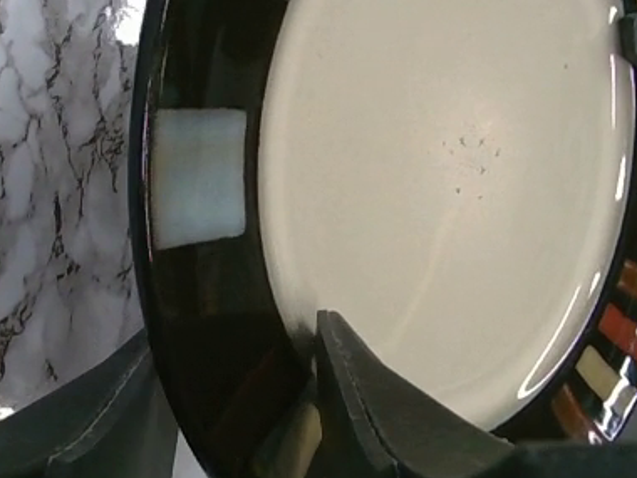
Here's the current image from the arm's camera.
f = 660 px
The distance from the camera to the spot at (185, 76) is 10.6 cm.
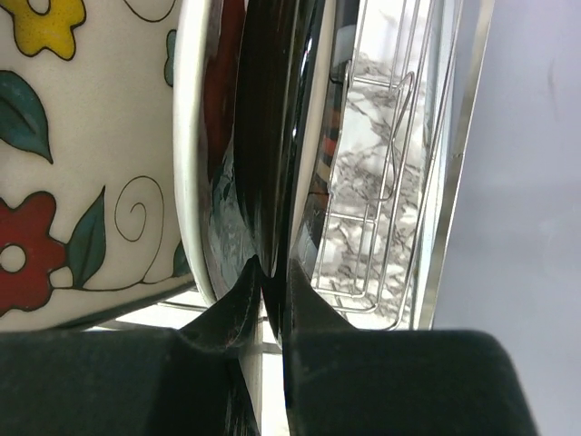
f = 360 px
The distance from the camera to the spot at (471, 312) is 29.8 cm.
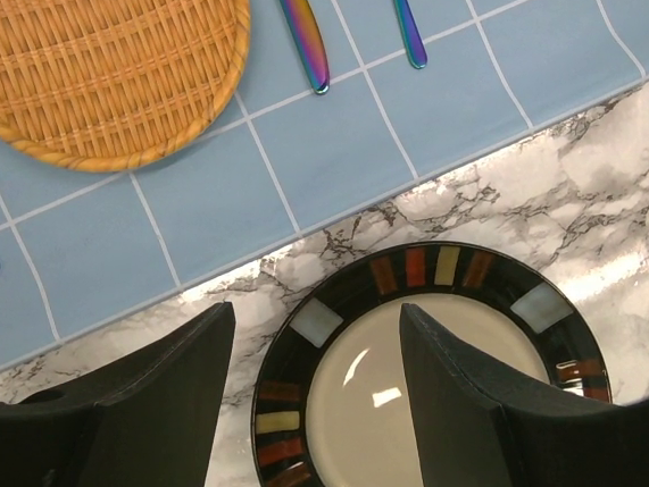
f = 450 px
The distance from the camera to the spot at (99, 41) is 27.9 cm.
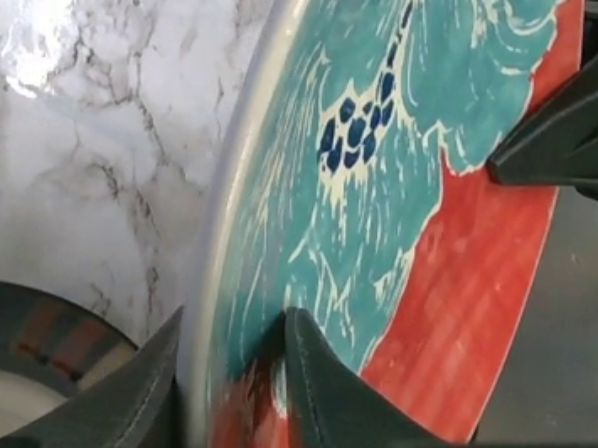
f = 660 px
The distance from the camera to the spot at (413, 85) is 18.5 cm.
